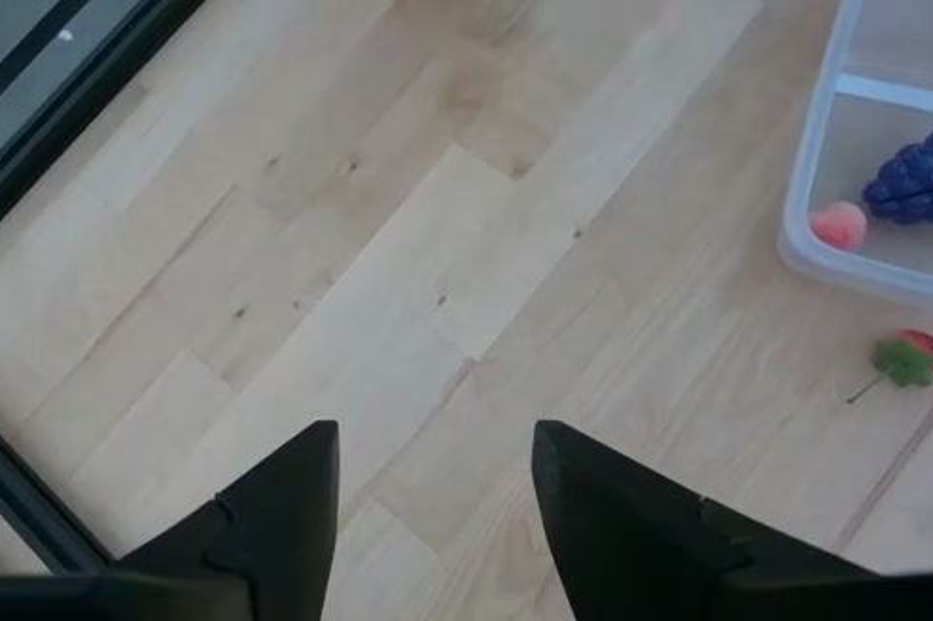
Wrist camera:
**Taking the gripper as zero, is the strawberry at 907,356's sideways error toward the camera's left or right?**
right

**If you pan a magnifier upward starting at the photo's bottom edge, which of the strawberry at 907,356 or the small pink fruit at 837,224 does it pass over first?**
the strawberry

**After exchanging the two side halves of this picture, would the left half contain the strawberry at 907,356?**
yes

